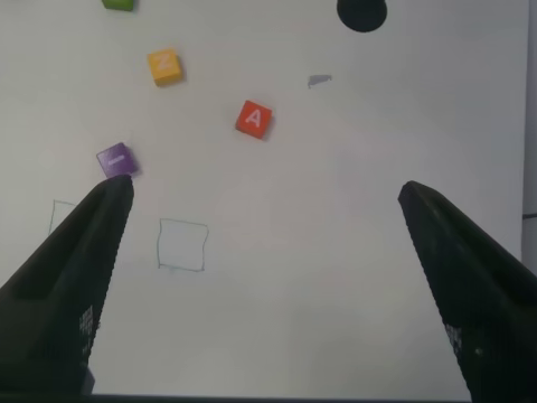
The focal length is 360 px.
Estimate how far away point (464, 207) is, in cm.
39.4
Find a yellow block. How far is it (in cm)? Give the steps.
Position in the image: (165, 65)
Opposite edges: (159, 51), (170, 83)
Size in pixels = sqrt((170 - 159)^2 + (83 - 51)^2) = 34 px
Physical size ≈ 3.4 cm
Depth = focal length * physical size / size in pixels = 360 * 3.4 / 34 = 36.0 cm
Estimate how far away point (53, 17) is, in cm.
39.7
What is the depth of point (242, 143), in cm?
39.0
